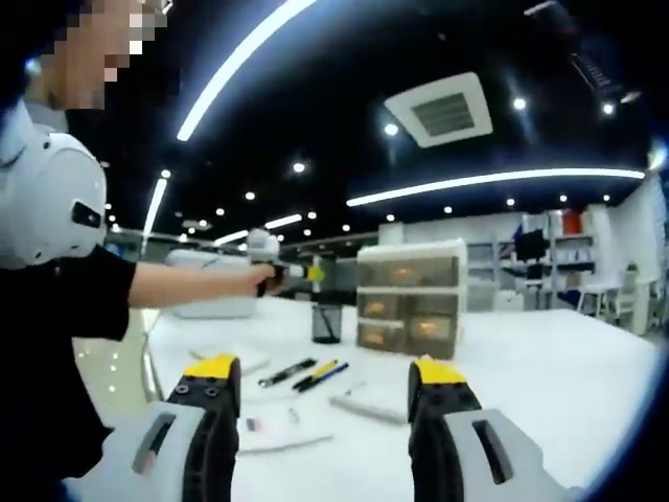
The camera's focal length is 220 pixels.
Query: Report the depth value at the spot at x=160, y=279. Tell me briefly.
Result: In this image, the depth of the spot at x=160, y=279 is roughly 35.0 cm.
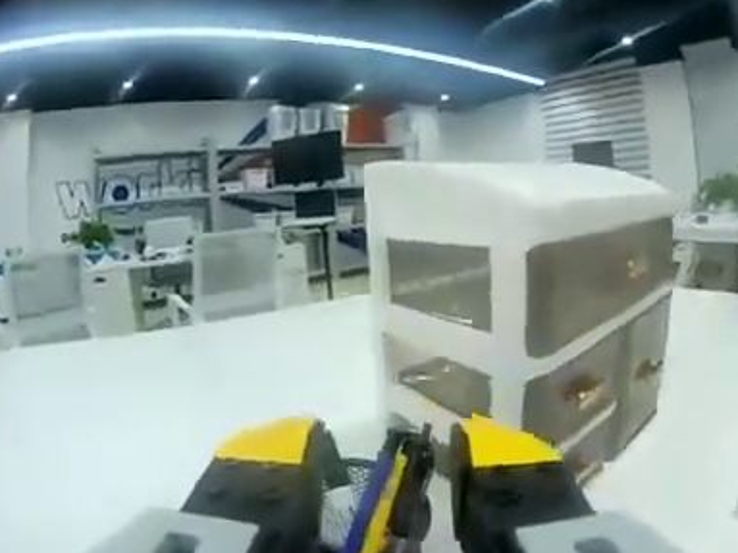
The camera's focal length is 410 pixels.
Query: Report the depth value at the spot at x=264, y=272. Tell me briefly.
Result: In this image, the depth of the spot at x=264, y=272 is roughly 197.4 cm.
